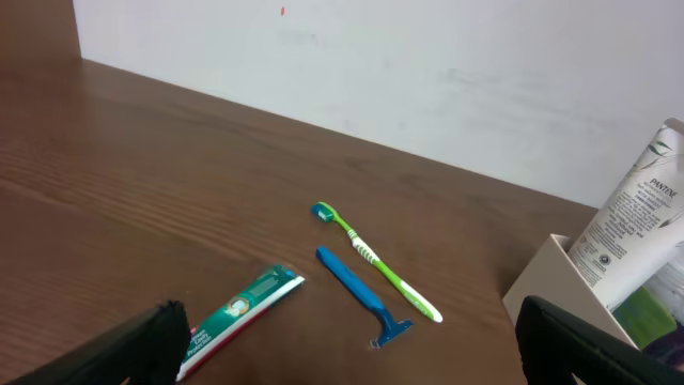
Where should a robot be, right or left of the white Pantene tube at pixel [631, 239], to pull it away from the side edge of the picture it's nearest?
[A] right
[B] left
[B]
If I widen the canvas only on the side where the white Pantene tube at pixel [631, 239] lies relative to the gripper, do I extend the right or left edge?
[A] right
[B] left
[A]
